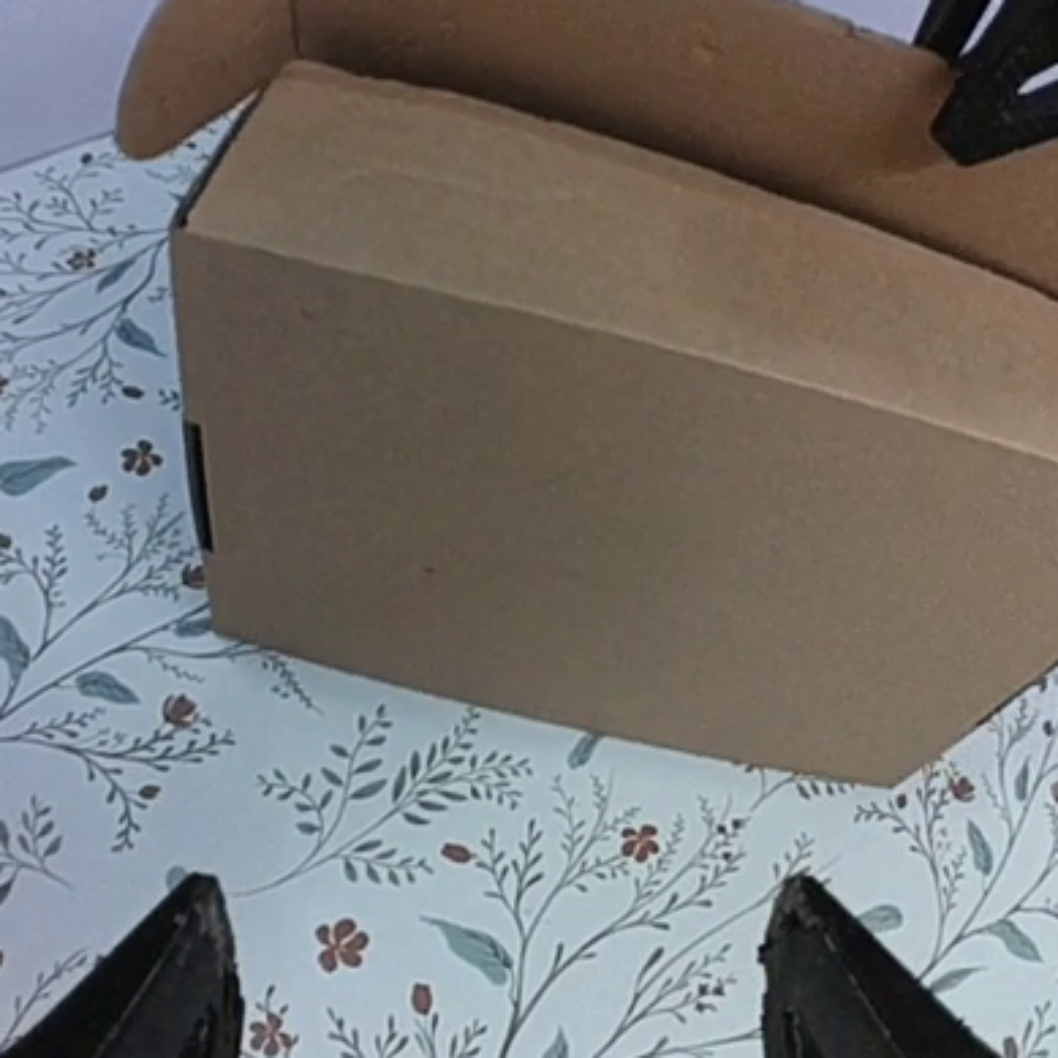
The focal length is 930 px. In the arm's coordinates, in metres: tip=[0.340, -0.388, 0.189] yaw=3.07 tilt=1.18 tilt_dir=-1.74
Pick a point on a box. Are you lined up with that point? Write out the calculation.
Box: pixel (635, 401)
Spot straight below the gripper: (361, 1055)
Offset right in the image ≈ 0.033 m
Offset up in the image ≈ 0.111 m
Image right, in the arm's axes = (cos(yaw), sin(yaw)) = (cos(3.07), sin(3.07)) = (-0.997, 0.072)
Image up, in the arm's axes = (-sin(yaw), cos(yaw)) = (-0.072, -0.997)
Move = offset right × image right + offset up × image up = 0.033 × (-0.997, 0.072) + 0.111 × (-0.072, -0.997) = (-0.041, -0.108) m
Target = tip + move = (0.340, -0.388) + (-0.041, -0.108) = (0.299, -0.496) m
Length of the move = √((-0.041)² + (-0.108)²) = 0.116 m
Lined up (within 0.02 m)? 0.116 ≥ 0.02, so no
